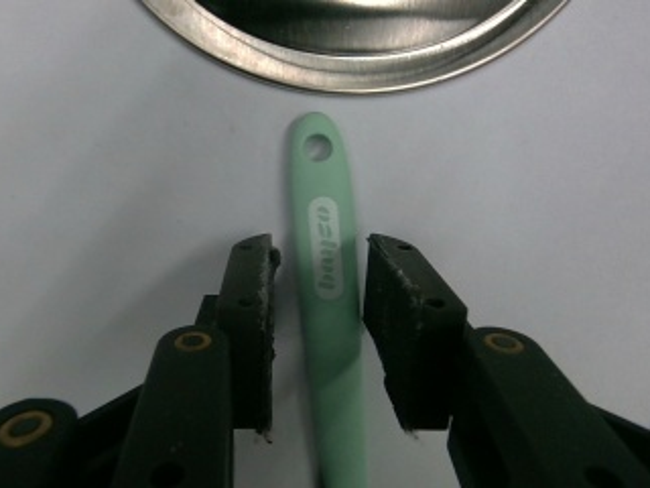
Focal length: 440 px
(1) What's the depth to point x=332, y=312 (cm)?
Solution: 11.3 cm
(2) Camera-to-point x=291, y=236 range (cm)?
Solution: 11.8 cm
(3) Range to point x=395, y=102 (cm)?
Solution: 11.9 cm
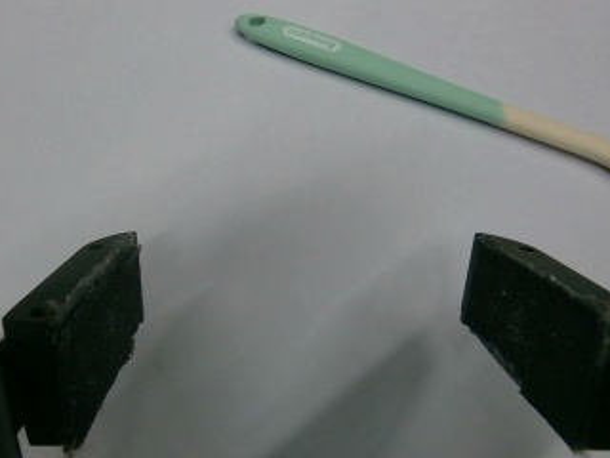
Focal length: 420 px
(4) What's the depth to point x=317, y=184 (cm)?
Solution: 14.2 cm
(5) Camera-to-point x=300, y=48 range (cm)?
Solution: 16.8 cm
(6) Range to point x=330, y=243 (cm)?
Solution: 13.2 cm
